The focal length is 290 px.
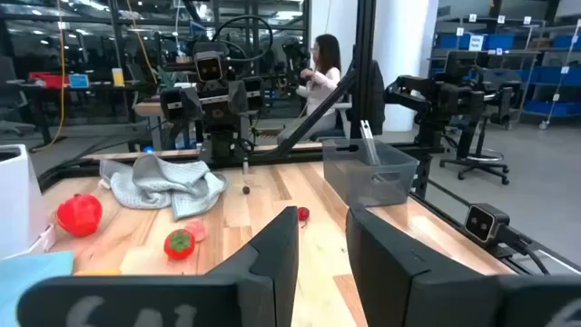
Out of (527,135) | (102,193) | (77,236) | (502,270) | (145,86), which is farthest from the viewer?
(527,135)

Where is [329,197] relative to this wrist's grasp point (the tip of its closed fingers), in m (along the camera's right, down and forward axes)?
(0.061, 0.042, 0.479)

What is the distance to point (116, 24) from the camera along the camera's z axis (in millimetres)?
3902

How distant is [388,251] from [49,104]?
17.104 ft

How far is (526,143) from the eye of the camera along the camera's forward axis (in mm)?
4340

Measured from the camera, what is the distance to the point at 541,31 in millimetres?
4620

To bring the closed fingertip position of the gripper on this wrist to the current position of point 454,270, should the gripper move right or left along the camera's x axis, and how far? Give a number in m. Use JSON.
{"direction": "right", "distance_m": 0.023}

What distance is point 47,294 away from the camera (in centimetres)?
3.6

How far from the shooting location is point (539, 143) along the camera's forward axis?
14.200ft

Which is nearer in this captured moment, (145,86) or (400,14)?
(145,86)

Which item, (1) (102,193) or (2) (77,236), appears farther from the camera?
(1) (102,193)

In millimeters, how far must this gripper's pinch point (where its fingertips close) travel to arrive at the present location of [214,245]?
361

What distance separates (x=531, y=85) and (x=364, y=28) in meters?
5.885

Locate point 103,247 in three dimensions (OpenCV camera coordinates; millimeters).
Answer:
(-277, 117, 424)

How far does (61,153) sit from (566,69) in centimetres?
715.8

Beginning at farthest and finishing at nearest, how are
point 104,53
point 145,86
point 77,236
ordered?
point 104,53
point 145,86
point 77,236

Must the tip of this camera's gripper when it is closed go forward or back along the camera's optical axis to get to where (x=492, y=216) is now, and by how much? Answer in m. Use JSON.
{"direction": "forward", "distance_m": 0.299}

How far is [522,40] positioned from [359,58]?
5514 mm

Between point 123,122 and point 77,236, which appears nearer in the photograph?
point 77,236

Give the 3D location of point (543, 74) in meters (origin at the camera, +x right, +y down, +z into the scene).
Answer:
(4.099, -1.521, 4.775)

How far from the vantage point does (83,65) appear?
13.058ft

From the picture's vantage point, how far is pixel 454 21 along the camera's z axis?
176.47 inches

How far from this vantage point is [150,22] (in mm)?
3995

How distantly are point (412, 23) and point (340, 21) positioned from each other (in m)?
1.024

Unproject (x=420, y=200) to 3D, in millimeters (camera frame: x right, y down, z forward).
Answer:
(251, 66, 578)

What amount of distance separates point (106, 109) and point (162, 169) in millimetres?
4379

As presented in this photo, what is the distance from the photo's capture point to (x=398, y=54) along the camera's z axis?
4.176 meters
